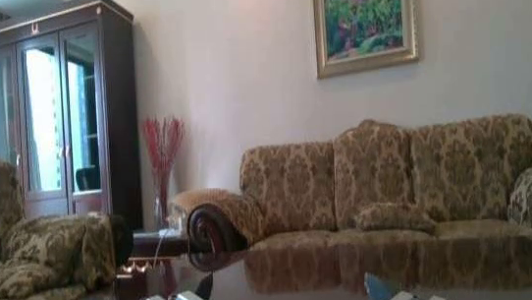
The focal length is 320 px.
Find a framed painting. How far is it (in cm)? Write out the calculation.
Pixel: (365, 13)
Edge pixels: (314, 17), (416, 11)
Size in pixels = √((416 - 314)² + (17 - 11)²) = 102 px
Actual size ≈ 80.0 cm
Depth = focal length × actual size / size in pixels = 320 × 80.0 / 102 = 251.0 cm
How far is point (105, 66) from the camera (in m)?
2.787
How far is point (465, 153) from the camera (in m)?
2.095
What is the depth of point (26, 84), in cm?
304.7
